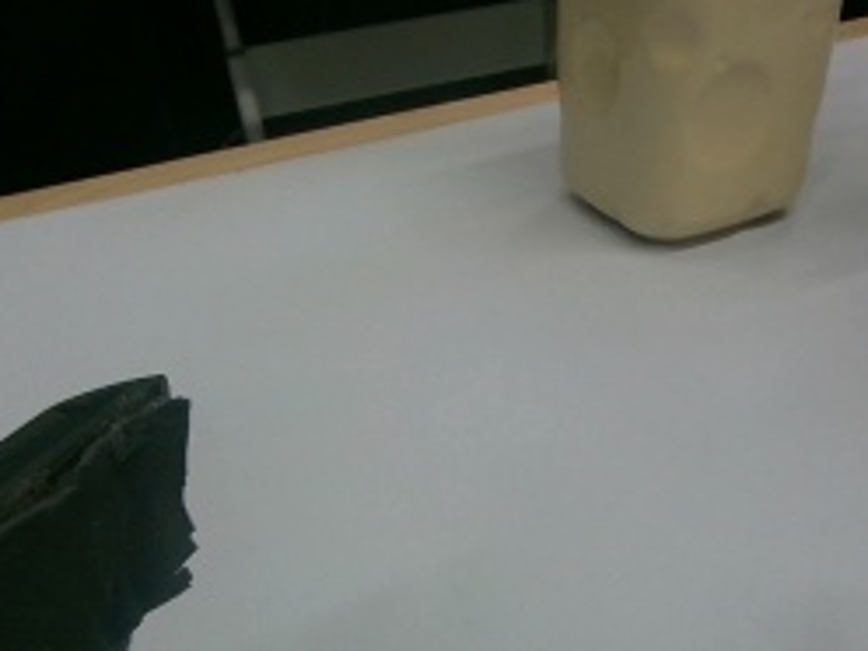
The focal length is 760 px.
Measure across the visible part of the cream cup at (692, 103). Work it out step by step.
True span ≈ 9.8 cm
Endpoints: (561, 103), (820, 103)
Apparent span = 820 - 561 = 259 px
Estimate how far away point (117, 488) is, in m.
0.075
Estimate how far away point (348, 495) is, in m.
0.203
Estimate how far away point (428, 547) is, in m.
0.187
